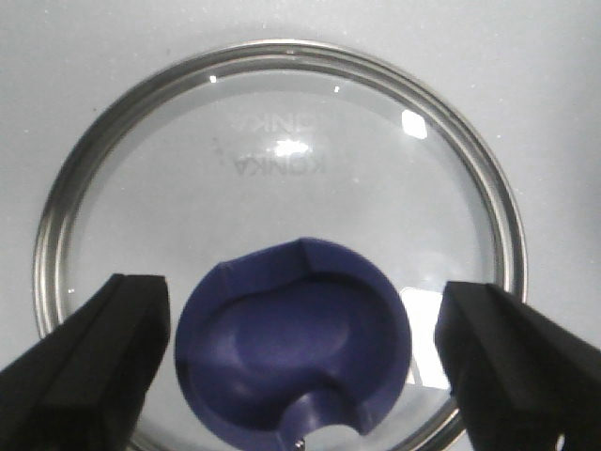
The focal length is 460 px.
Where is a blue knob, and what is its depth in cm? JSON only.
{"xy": [295, 343], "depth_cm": 12.1}
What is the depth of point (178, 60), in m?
0.164
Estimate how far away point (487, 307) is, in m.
0.097
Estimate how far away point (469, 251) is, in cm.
17.8
